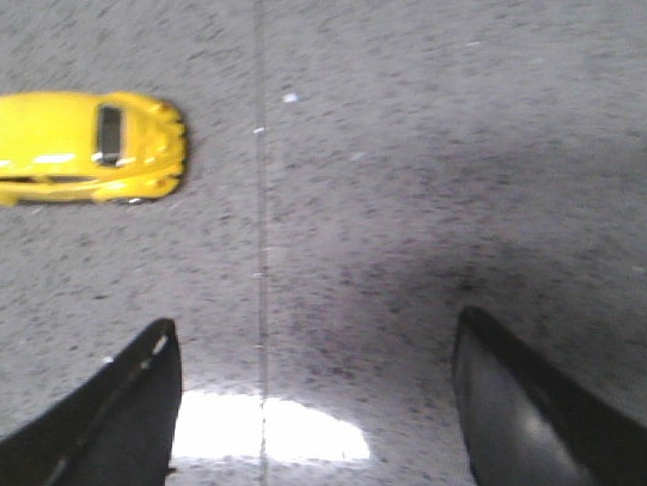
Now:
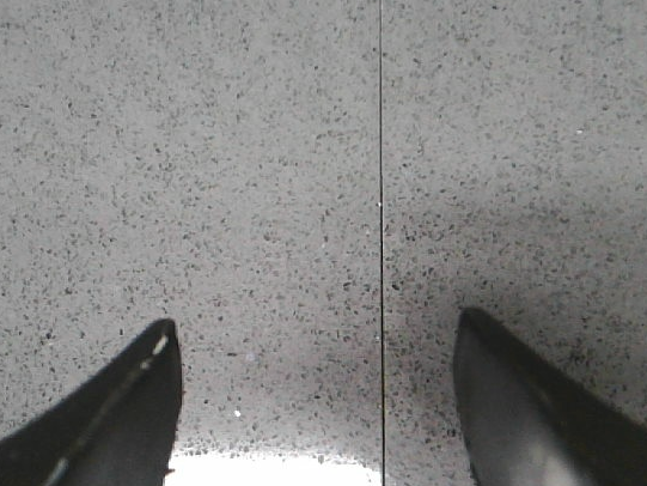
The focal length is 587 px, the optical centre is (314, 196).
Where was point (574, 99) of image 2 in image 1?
[471, 8]
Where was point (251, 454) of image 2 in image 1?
hidden
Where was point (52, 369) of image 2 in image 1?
out of view
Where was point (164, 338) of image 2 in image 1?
on the gripper
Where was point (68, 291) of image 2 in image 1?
out of view
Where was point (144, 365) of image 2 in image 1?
on the gripper
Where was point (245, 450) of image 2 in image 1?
hidden
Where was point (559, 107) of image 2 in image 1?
[454, 16]
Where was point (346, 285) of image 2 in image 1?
[222, 218]
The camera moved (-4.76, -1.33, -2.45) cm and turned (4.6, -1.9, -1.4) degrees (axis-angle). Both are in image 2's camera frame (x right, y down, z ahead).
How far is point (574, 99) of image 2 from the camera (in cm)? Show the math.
Match in image 1: (471, 8)
Lens distortion: small
With the camera's turn undone = (471, 8) rotated by (-4.6, 1.9, 1.4) degrees = (492, 61)
Shift in x = 492 − 574 = -82 px
Pixels from centre = 492 − 314 = 178 px
Depth = (focal length × move right − pixels from centre × move ahead) ÷ shift = (587 × (-4.76) − 178 × (-2.45)) ÷ (-82) = (-2794.12 − (-436.1)) ÷ (-82) = -2358.02 ÷ (-82) = 28.8 cm
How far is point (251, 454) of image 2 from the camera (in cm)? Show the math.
Match in image 1: hidden, so can't triangulate
Depth ≈ 26.8 cm
